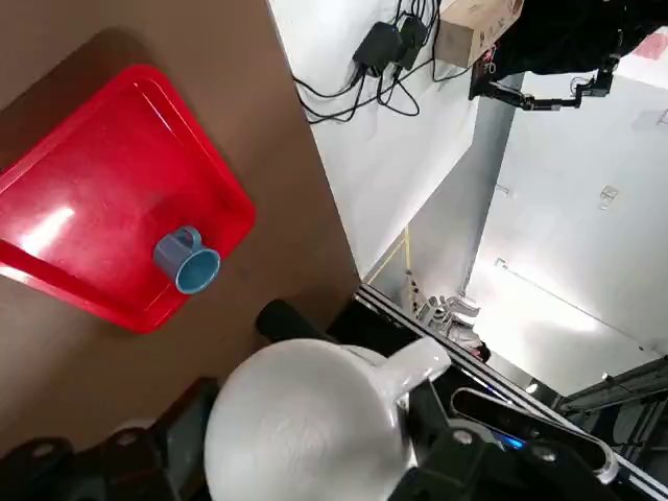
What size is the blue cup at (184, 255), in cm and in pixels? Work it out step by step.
Real size ≈ 9.3 cm
Endpoints: (167, 235), (209, 284)
Size in the image = √((209 − 167)² + (284 − 235)²) = 65 px
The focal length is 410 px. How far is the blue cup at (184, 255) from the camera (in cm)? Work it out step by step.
Depth = focal length × real size ÷ size in the image = 410 × 9.3 ÷ 65 = 58.7 cm
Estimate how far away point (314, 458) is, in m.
0.12
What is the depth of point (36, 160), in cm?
38.8
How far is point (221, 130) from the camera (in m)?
0.57
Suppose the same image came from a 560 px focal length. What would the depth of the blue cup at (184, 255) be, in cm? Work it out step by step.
Depth = focal length × real size ÷ size in the image = 560 × 9.3 ÷ 65 = 80.1 cm
